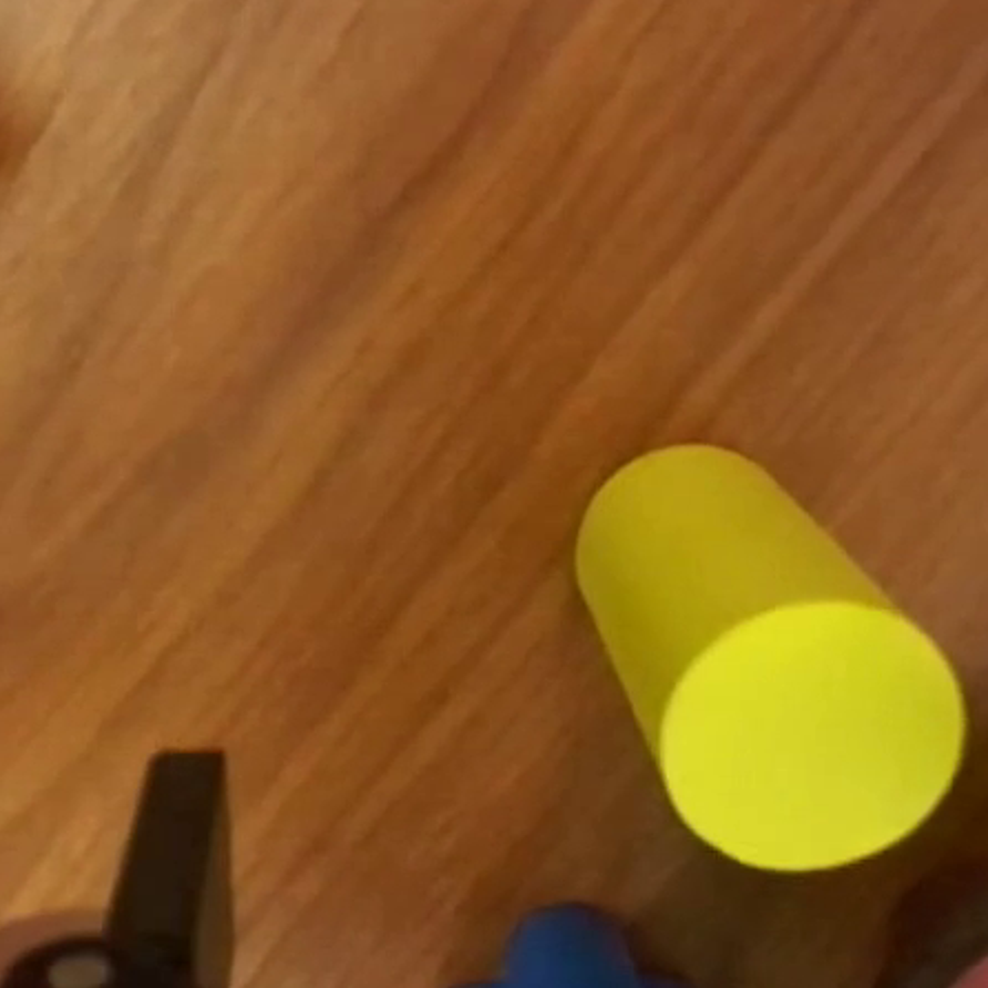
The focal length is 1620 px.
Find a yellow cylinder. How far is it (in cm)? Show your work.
Position in the image: (794, 692)
Edges: (656, 757), (854, 564)
Apparent size = √((854 − 656)² + (757 − 564)²) = 277 px
Real size ≈ 2.7 cm
Depth = focal length × real size ÷ apparent size = 1620 × 2.7 ÷ 277 = 15.8 cm
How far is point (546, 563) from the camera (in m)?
0.22
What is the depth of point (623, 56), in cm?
19.7
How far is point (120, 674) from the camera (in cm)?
22.7
